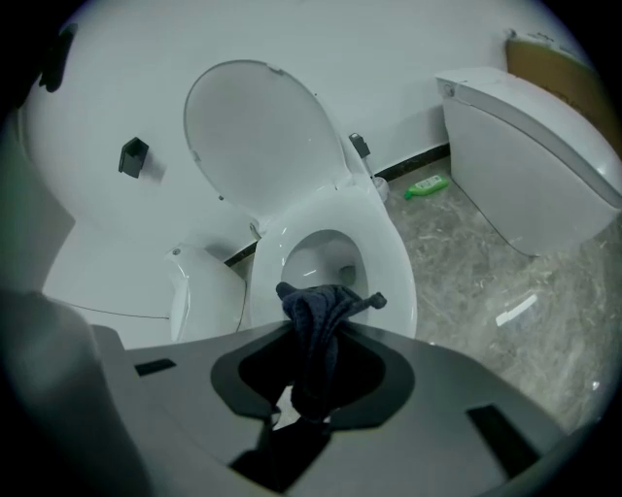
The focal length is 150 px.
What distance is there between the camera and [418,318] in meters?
0.45

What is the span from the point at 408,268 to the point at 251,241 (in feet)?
3.67

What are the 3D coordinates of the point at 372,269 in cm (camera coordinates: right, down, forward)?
(9.8, 3.3, 23.5)

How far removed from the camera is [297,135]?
0.28m

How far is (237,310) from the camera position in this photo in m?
0.97

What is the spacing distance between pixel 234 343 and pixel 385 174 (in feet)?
3.05

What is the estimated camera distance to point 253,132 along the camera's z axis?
0.894ft

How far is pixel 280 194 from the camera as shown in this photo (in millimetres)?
394

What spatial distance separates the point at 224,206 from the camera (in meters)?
0.80

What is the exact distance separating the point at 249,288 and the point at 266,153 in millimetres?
1008

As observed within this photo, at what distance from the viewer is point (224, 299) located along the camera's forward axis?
2.896 ft

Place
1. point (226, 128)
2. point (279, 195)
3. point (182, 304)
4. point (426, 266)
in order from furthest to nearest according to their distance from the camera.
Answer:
point (182, 304)
point (426, 266)
point (279, 195)
point (226, 128)

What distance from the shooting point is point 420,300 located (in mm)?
476

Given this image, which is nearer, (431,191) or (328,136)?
(328,136)

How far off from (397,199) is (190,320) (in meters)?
1.36

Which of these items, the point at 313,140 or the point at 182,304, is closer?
the point at 313,140

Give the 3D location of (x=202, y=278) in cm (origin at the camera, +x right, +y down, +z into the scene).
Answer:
(-69.7, 17.8, 78.2)

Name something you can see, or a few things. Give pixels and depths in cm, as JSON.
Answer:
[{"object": "dark blue cloth", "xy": [316, 319], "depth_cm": 9.5}]
